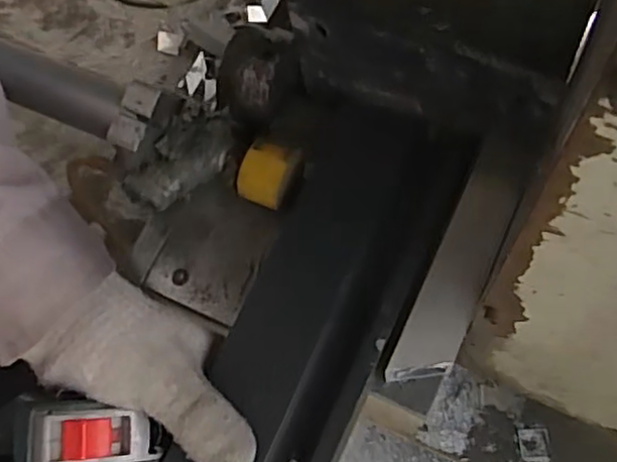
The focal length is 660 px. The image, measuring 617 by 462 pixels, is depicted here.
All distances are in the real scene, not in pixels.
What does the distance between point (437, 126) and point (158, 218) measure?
182mm

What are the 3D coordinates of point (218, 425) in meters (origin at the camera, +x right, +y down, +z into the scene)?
(-0.043, 0.094, 0.324)

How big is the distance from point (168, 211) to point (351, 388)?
166 millimetres

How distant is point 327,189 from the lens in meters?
0.41

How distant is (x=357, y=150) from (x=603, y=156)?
256mm

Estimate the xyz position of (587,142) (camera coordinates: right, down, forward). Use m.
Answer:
(0.071, -0.023, 0.164)

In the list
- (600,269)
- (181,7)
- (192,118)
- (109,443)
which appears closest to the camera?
(600,269)

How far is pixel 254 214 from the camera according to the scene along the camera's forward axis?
0.42 metres

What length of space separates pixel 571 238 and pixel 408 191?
0.17 meters

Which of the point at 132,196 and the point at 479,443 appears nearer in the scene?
the point at 132,196

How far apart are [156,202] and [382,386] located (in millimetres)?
176

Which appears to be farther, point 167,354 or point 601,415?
point 601,415

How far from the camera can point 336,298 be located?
35.5 centimetres

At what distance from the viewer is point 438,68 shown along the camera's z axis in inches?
13.40

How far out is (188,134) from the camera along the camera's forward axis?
393 mm

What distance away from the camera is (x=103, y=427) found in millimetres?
336

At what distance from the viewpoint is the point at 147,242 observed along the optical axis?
421 millimetres

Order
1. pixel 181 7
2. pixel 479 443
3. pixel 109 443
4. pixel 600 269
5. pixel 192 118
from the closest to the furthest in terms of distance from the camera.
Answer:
pixel 600 269, pixel 109 443, pixel 192 118, pixel 479 443, pixel 181 7

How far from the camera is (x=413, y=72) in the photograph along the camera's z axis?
357 mm

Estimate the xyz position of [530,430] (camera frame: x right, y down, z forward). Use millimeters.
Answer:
(204, 183, 592)

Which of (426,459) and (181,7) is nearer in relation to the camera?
(426,459)

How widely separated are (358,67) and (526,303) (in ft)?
0.55

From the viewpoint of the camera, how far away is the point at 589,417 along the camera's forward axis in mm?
446
